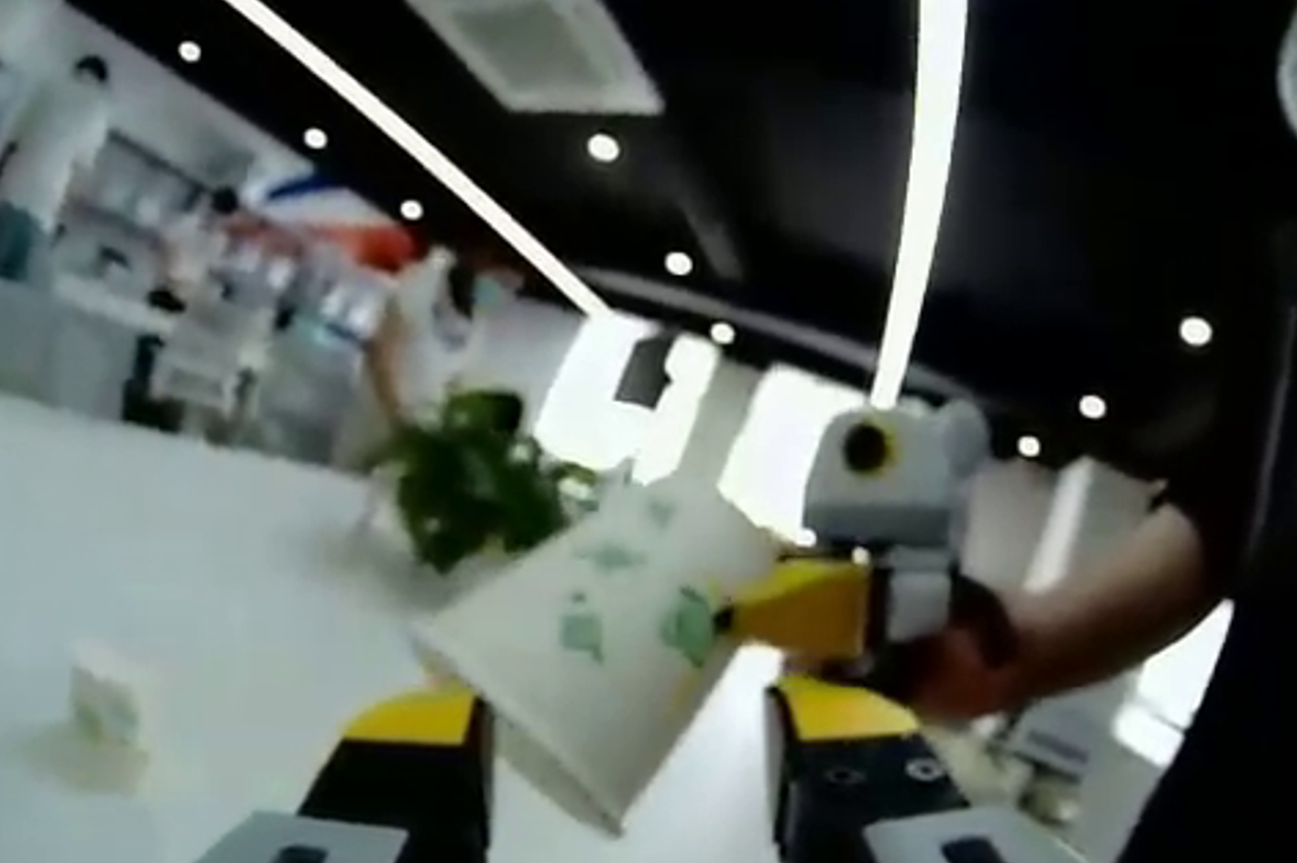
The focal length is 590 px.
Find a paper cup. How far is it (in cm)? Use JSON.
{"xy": [589, 644], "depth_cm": 12.5}
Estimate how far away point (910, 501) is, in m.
0.223
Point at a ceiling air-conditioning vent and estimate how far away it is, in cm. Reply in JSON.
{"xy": [520, 23], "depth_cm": 193.5}
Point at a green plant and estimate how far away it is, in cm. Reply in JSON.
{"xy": [479, 485], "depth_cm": 76.2}
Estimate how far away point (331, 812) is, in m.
0.064
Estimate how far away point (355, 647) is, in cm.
57.1
